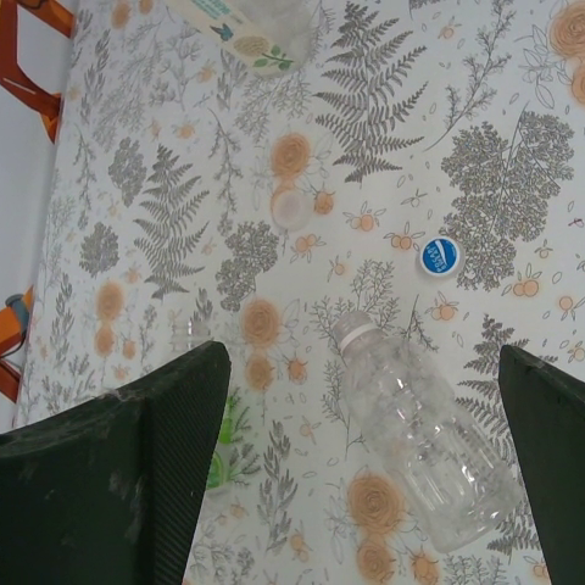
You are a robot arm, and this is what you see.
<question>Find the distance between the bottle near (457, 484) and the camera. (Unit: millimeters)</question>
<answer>Around 331 mm.</answer>
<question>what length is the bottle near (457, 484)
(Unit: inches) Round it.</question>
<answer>Around 7 in, longest side.</answer>
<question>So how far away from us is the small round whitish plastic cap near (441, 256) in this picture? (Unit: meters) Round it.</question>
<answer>The small round whitish plastic cap near (441, 256) sits about 0.33 m away.</answer>
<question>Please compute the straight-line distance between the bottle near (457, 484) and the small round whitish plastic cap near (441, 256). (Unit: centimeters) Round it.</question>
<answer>That's roughly 16 cm.</answer>
